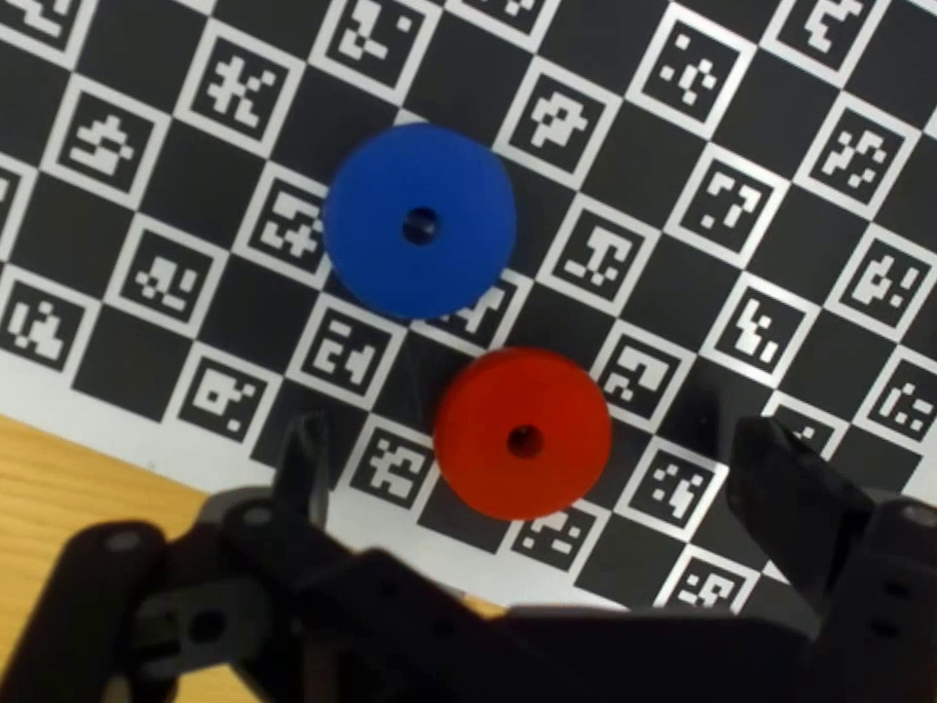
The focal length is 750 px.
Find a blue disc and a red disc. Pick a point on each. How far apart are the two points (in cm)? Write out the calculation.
Blue disc: pixel (419, 184), depth ≈ 14.3 cm
Red disc: pixel (514, 405), depth ≈ 15.3 cm
Difference in the image plane ≈ 4.7 cm
Depth difference = 15.3 − 14.3 = 1.0 cm
Total distance = √(difference in the image plane² + depth difference²) = √(4.7² + 1.0²) = 4.8 cm
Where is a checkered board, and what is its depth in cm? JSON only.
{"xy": [170, 180], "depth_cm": 15.1}
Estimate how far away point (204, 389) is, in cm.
16.0
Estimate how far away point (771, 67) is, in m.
0.151
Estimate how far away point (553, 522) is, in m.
0.171
